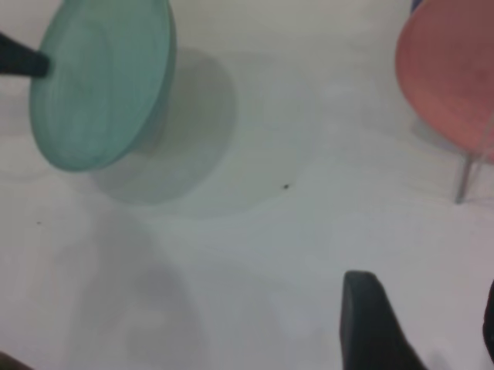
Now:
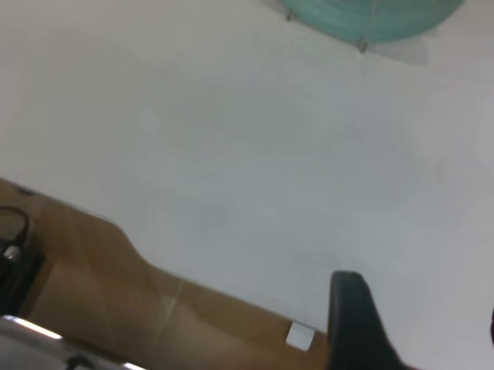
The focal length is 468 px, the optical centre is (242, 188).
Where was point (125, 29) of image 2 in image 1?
[263, 239]
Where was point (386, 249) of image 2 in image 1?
out of view
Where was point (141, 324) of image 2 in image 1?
out of view
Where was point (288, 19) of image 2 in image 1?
[458, 201]
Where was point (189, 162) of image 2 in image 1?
out of view
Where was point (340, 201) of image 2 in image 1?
out of view
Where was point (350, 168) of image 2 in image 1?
out of view
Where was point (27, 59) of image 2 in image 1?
[169, 287]
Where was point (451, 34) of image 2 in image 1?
out of view
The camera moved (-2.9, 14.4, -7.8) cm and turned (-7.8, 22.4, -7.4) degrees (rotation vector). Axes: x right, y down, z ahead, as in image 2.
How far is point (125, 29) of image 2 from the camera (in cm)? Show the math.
In image 1: (263, 239)
Lens distortion: small
Without the rotation = (263, 239) rotated by (7.8, -22.4, 7.4) degrees = (71, 166)
Shift in y = 166 - 29 = 137 px
Pixels from centre = 166 - 188 = -22 px
Depth = (focal length · move down - pixels from centre · move ahead) / shift = (468 · 14.4 - (-22) · (-7.8)) / 137 = (6739.2 - 171.6) / 137 = 6567.6 / 137 = 47.9 cm
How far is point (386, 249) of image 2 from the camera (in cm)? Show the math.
In image 1: out of view, so can't triangulate
Estimated depth ≈ 43.5 cm
